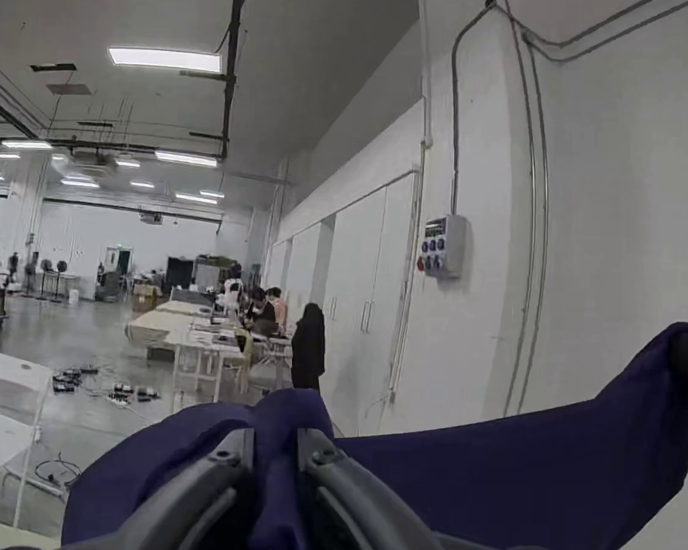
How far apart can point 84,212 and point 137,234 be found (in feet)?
3.579

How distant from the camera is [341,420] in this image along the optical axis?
319.0 cm

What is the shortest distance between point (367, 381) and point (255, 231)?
376.3 centimetres

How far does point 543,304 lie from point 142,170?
19.509 ft

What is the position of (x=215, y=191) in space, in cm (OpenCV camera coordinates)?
(-216.5, -147.7, 555.6)

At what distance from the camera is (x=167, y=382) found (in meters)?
3.411

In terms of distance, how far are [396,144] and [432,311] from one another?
1676 millimetres

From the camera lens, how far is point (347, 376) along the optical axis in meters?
3.289

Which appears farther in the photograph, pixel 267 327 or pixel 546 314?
pixel 267 327

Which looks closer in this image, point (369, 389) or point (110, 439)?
point (110, 439)

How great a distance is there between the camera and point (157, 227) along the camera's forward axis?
517.4 cm

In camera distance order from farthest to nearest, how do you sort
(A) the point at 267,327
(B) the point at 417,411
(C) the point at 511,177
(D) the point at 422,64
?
(A) the point at 267,327 > (D) the point at 422,64 > (B) the point at 417,411 > (C) the point at 511,177

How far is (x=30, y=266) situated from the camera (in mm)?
4294

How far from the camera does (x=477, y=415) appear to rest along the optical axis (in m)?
1.672

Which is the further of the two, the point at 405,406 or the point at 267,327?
the point at 267,327

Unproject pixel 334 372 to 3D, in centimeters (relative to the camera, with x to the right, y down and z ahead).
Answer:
(-8.3, 104.6, 364.5)

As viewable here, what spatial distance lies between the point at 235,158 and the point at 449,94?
4.449 meters

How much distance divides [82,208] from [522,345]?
6.343 metres

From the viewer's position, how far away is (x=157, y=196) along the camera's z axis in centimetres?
517.1

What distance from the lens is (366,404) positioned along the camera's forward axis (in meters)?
2.830

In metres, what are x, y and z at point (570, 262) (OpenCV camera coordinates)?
(1.318, -0.088, 1.755)

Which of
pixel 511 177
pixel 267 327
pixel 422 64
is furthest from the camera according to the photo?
pixel 267 327

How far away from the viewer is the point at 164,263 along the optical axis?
5.210 meters
